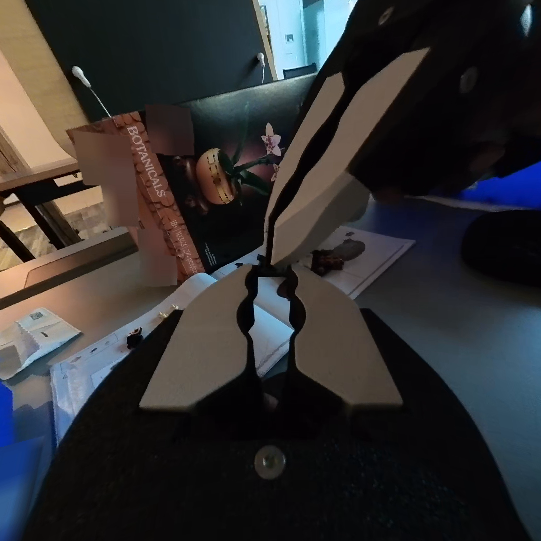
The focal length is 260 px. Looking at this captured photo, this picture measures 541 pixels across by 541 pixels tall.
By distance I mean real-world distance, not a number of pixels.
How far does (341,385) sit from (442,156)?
0.303 ft

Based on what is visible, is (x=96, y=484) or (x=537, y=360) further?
(x=537, y=360)

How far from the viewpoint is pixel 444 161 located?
10.2cm

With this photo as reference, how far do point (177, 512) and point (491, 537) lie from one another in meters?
0.05

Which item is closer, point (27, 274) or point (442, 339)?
point (442, 339)

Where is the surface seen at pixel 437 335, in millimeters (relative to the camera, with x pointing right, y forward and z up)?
(134, 203, -53)

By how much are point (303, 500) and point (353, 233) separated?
13.90 inches

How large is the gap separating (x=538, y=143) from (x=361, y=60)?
0.315ft

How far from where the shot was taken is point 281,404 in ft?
0.55

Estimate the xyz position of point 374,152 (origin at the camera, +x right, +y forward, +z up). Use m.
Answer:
(0.034, 0.087, 0.038)

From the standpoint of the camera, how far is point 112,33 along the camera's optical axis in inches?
12.73

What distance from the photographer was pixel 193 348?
78mm

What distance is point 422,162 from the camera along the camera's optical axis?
0.322 ft

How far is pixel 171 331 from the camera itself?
0.09m

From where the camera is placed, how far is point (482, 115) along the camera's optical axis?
0.302 ft

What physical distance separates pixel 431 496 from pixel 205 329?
69mm

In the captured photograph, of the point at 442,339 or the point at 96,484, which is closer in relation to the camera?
the point at 96,484

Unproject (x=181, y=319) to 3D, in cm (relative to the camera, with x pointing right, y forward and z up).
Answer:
(-3.2, 9.0, -1.8)

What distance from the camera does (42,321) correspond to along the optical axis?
0.32 metres

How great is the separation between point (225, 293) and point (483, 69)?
105mm

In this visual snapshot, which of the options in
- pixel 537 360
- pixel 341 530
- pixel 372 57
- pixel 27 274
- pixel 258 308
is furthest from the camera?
pixel 27 274

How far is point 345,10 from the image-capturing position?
4.36 metres

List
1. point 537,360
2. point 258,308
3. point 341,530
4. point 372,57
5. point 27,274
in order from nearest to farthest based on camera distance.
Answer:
point 341,530 < point 372,57 < point 537,360 < point 258,308 < point 27,274
